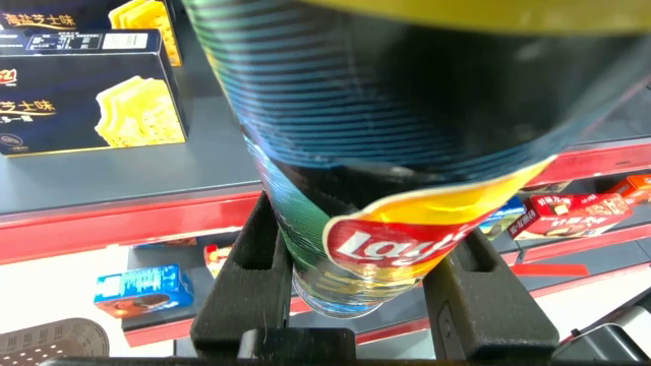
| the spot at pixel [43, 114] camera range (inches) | 10.7 |
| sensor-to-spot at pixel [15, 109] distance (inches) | 10.3 |
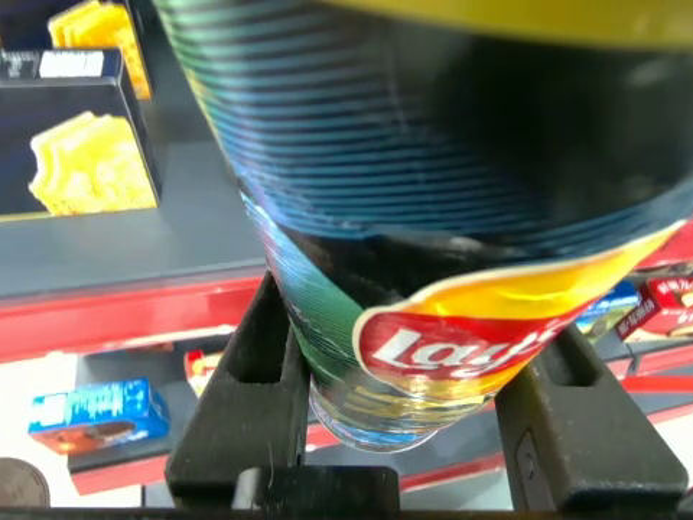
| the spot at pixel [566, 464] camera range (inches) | 2.6 |
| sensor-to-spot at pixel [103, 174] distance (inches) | 12.0 |
